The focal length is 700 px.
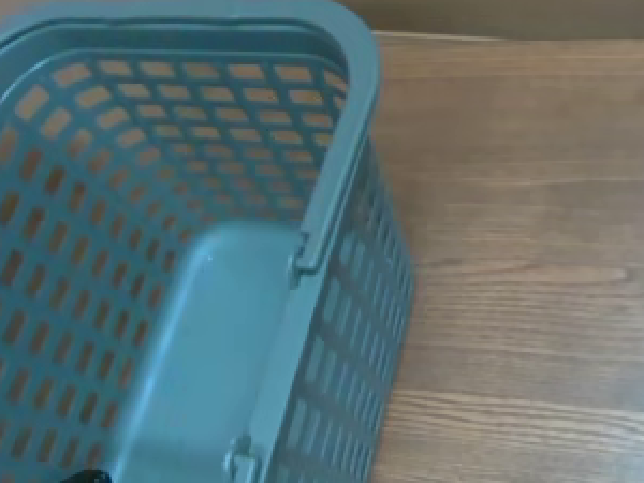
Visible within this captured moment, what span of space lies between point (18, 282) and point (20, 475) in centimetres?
14.8

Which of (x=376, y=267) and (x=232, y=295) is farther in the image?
(x=232, y=295)

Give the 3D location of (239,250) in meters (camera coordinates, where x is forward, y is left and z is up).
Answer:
(0.705, 0.076, -0.009)

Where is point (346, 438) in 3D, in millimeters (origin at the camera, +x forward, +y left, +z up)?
(470, -18, -133)

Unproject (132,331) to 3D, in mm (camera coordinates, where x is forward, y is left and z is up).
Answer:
(658, 163, -80)

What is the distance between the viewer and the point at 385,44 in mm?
781

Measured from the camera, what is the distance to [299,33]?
42.9 centimetres

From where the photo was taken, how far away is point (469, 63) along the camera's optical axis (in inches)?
28.54

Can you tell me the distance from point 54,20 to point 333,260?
27.2 centimetres

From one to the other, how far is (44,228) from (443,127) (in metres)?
0.366

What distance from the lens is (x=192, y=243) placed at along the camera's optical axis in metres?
0.708

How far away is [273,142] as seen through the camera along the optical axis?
0.550m

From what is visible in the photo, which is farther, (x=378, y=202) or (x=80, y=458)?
(x=80, y=458)

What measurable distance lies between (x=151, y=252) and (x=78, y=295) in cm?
8.4

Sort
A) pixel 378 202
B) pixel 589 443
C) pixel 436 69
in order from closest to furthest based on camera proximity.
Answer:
pixel 378 202 → pixel 589 443 → pixel 436 69

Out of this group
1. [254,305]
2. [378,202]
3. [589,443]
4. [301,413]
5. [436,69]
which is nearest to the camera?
[301,413]

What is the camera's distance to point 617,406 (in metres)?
0.515

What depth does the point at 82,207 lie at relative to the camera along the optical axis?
591mm

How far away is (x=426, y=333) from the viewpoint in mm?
606

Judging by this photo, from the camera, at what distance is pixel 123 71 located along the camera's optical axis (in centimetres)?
53.4

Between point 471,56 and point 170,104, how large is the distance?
0.332m

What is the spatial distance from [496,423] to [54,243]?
0.368 m

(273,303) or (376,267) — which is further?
(273,303)
